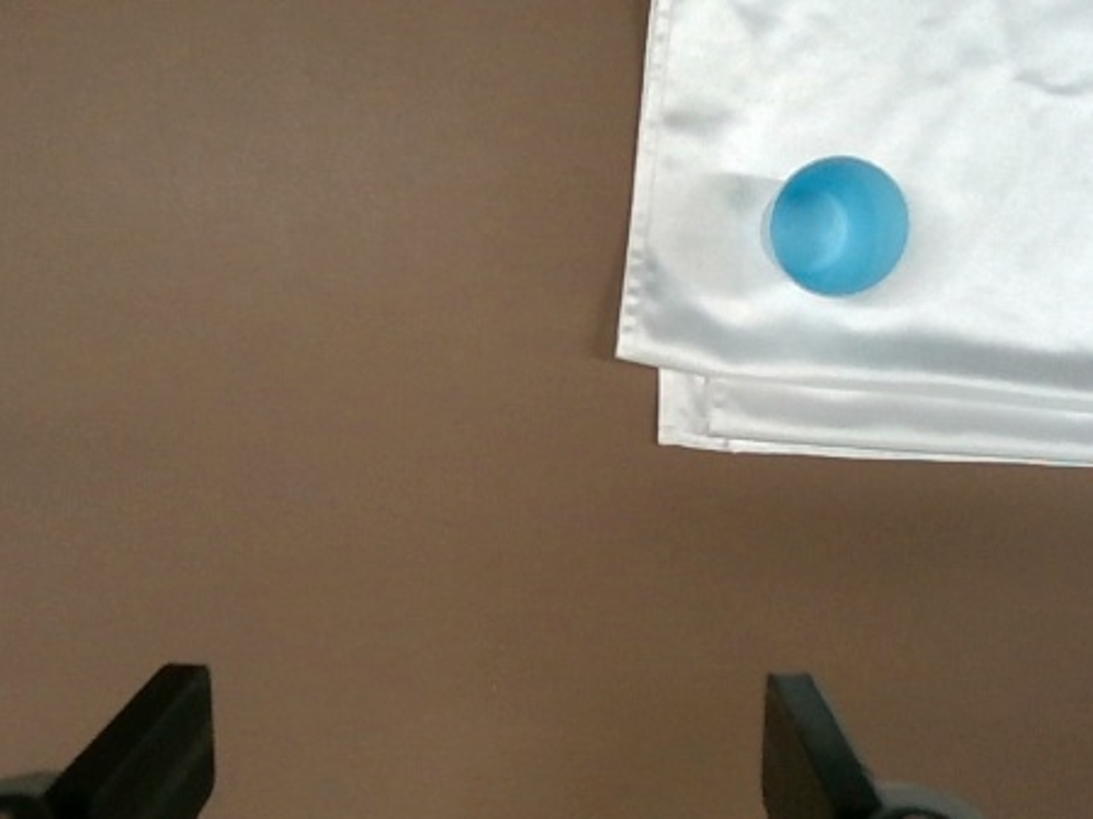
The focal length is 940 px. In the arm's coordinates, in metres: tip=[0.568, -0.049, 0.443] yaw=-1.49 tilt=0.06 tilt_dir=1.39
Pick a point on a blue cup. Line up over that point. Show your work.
Blue cup: at (841, 215)
Going straight down, the gripper lands at: (572, 406)
Offset right in the picture ≈ 0.154 m
Offset up in the picture ≈ 0.114 m
Picture right, in the arm's axes = (cos(yaw), sin(yaw)) = (cos(-1.49), sin(-1.49)) = (0.081, -0.997)
Picture up, in the arm's axes = (-sin(yaw), cos(yaw)) = (0.997, 0.081)
Move = offset right × picture right + offset up × picture up = 0.154 × (0.081, -0.997) + 0.114 × (0.997, 0.081) = (0.126, -0.144) m
New position = tip + move = (0.568, -0.049) + (0.126, -0.144) = (0.694, -0.193) m
Length of the move = √(0.126² + (-0.144)²) = 0.191 m
Already lined up (within 0.02 m)? 0.191 ≥ 0.02, so no
